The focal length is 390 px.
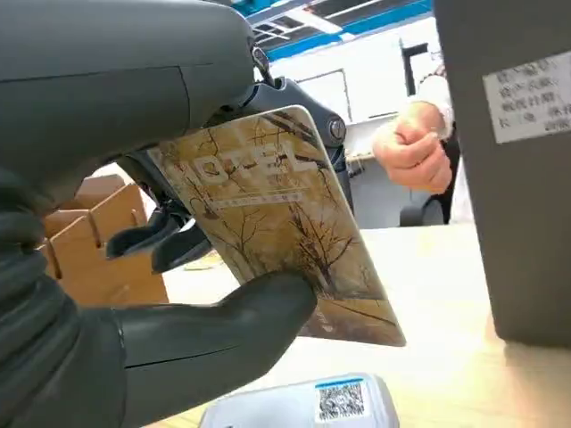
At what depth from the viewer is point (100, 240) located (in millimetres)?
225

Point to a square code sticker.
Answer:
(342, 401)

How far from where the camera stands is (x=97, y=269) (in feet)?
0.734

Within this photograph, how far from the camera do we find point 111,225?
0.234 m

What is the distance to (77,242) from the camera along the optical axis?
21.4 cm

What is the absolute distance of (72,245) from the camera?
0.695 ft
